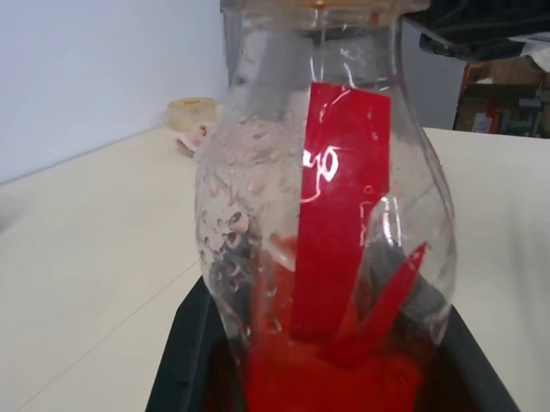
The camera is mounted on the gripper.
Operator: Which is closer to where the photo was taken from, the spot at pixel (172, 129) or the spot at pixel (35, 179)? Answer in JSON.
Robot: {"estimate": "spot at pixel (35, 179)"}
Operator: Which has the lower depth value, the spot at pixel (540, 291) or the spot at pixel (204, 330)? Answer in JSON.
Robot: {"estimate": "spot at pixel (204, 330)"}
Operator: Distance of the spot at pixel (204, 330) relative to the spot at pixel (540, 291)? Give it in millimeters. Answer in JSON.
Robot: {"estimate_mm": 325}
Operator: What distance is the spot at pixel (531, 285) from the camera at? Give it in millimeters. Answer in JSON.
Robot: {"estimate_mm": 287}
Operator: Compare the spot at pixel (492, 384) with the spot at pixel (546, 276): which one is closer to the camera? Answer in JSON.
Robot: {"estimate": "spot at pixel (492, 384)"}
